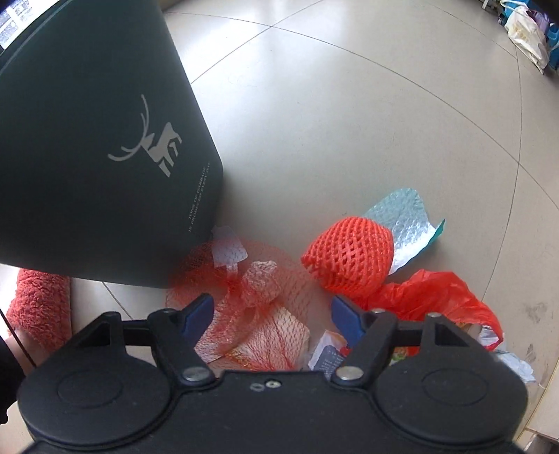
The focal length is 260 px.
the red netting at 252,279 camera distance = 23.9 cm
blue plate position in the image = Not in frame
